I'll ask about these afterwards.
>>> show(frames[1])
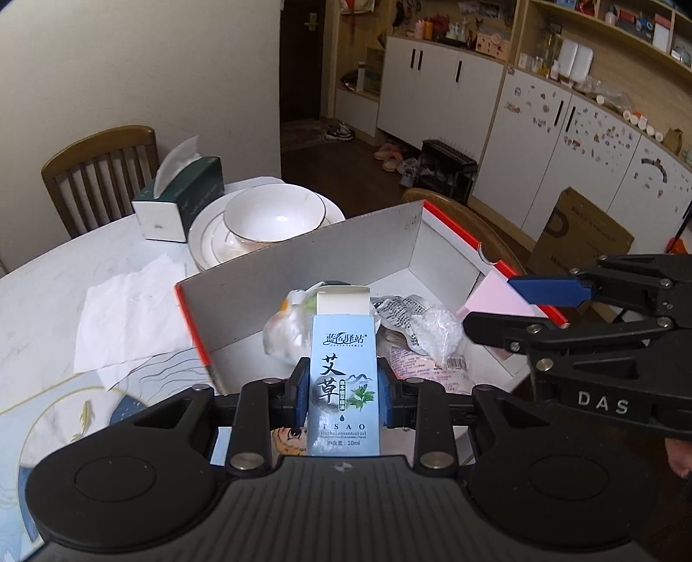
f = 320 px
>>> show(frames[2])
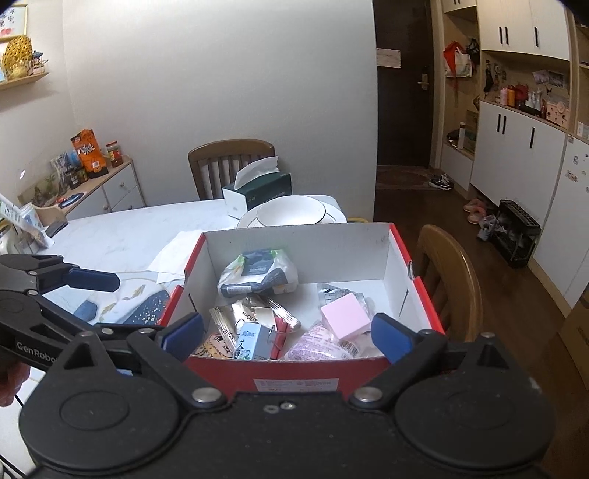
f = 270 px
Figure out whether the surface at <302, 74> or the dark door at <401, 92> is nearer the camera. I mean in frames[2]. The surface at <302, 74>
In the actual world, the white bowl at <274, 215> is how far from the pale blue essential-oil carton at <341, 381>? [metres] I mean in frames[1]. 0.290 m
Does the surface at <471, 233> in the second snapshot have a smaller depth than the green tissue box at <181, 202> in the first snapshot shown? Nope
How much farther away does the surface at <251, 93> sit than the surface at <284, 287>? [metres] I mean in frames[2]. 0.701 m
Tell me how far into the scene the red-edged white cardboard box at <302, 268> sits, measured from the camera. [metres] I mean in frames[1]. 0.317 m
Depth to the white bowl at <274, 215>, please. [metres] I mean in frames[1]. 0.382 m
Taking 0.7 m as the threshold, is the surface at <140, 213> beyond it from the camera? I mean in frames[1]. Nope
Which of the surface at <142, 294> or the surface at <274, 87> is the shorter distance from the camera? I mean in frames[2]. The surface at <142, 294>
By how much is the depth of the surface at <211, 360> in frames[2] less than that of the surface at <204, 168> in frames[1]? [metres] 0.231 m
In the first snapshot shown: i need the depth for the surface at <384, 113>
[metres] 2.236 m
